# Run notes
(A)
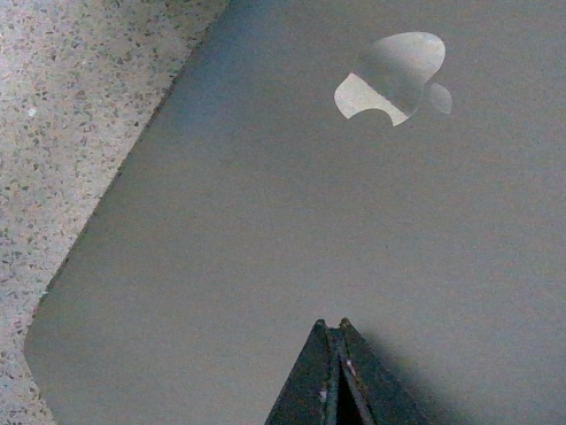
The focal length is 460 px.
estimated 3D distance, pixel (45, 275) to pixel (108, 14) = 0.124 meters
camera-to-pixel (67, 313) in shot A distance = 0.192 meters
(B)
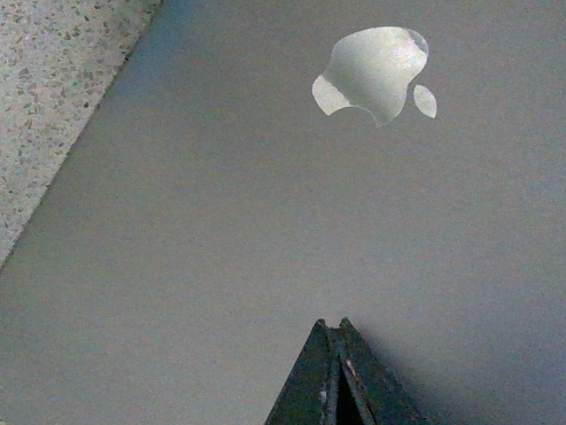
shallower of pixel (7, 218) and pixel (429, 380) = pixel (429, 380)
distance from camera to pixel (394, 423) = 0.068 meters
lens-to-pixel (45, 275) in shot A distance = 0.201 meters
